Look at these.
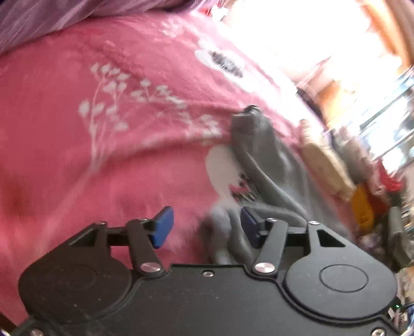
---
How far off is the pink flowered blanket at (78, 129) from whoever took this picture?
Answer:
14.9 cm
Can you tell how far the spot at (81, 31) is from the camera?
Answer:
20.4 cm
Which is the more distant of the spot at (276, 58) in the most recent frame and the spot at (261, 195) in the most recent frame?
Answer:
the spot at (276, 58) in the most recent frame
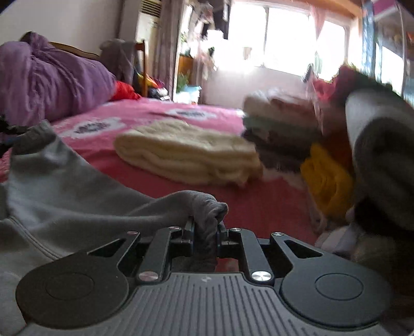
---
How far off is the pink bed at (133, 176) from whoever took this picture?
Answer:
28.3 cm
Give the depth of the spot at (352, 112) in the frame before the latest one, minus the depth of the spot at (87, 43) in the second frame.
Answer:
48.4 cm
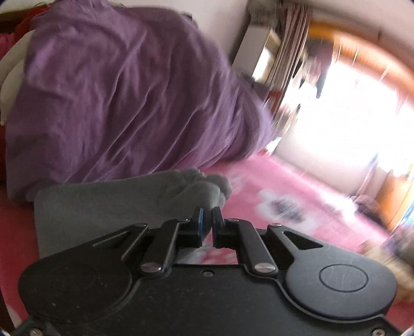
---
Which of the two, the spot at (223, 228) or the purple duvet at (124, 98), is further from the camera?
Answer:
the purple duvet at (124, 98)
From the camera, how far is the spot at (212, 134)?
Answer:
39.4 cm
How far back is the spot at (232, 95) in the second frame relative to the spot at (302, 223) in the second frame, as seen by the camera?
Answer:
276.7 cm
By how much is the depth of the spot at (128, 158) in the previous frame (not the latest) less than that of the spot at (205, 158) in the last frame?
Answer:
13.0 cm
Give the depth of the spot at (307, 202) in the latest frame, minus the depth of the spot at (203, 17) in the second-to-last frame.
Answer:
-139.9 cm
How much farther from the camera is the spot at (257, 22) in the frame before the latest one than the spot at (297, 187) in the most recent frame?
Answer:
147.9 cm
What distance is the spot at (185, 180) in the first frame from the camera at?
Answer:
20.3 cm
